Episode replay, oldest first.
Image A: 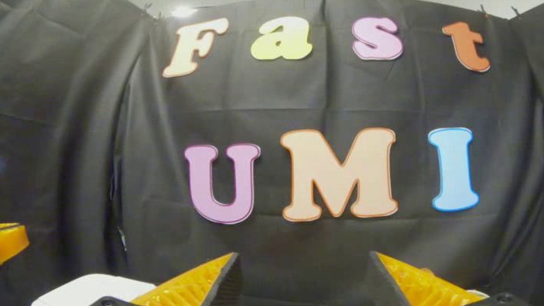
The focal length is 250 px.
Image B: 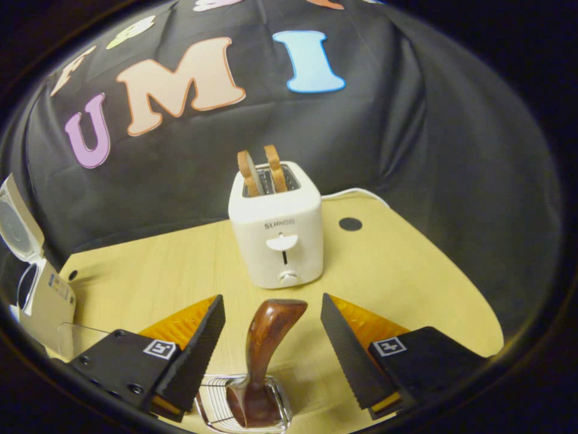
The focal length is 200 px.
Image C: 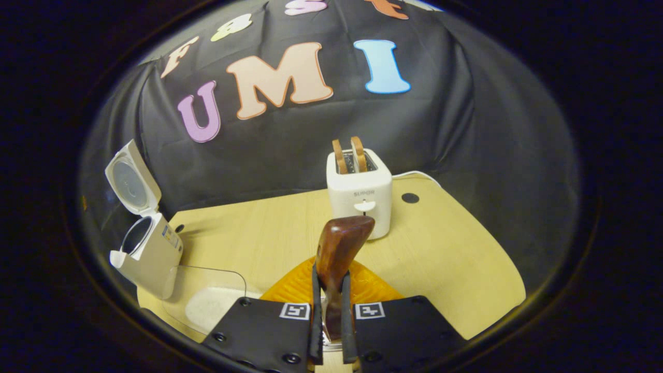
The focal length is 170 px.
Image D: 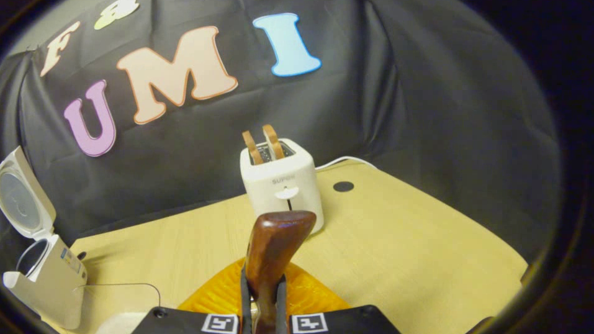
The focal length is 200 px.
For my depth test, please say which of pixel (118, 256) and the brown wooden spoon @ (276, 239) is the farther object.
Pixel (118, 256).
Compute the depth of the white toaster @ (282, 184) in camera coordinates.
Approx. 314 millimeters.
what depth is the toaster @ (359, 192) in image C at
Approx. 289 millimeters.
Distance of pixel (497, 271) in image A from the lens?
Approx. 504 millimeters.
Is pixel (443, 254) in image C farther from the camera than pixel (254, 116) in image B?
No.
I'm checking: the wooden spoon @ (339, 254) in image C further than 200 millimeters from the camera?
No.
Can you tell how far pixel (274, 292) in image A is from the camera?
Approx. 741 millimeters.
